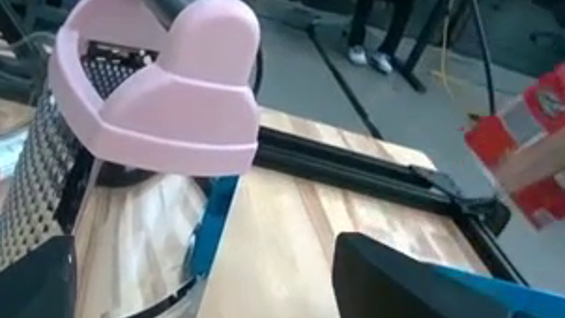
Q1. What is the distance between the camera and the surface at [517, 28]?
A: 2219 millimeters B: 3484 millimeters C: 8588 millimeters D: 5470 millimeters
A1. D

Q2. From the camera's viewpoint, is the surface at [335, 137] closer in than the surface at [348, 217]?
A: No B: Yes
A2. A

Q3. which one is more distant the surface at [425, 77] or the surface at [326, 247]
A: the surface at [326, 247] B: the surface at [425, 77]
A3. B

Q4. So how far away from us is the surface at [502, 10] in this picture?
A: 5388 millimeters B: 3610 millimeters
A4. A

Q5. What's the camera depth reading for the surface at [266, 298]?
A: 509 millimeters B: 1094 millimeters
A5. A

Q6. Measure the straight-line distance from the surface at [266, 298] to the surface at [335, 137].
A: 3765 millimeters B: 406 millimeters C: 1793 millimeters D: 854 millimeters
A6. B

